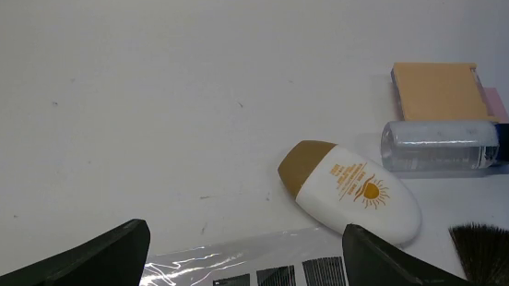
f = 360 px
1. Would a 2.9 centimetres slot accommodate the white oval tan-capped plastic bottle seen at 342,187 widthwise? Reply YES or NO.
NO
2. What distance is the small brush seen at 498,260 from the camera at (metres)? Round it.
0.22 metres
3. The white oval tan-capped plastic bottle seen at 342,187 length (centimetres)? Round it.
10 centimetres
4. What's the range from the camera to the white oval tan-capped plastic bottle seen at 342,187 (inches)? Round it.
9 inches
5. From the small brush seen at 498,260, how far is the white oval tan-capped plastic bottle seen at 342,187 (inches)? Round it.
4 inches
